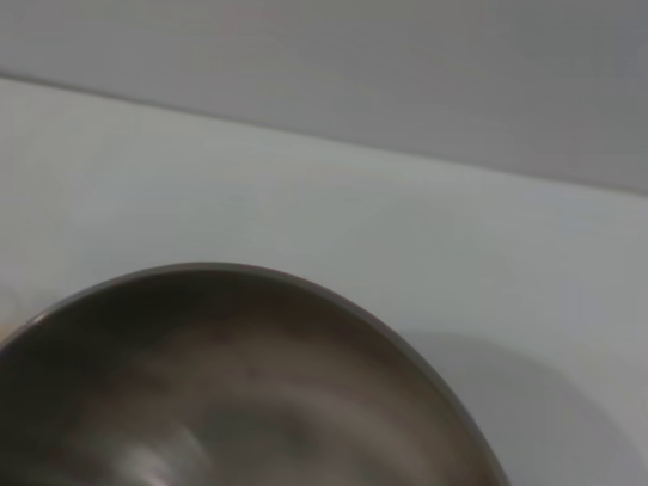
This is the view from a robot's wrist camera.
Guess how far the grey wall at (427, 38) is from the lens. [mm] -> 338 mm
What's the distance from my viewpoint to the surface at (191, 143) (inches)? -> 19.2 in
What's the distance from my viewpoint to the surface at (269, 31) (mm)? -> 387 mm
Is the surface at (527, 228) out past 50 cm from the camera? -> nope
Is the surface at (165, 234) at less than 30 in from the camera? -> yep
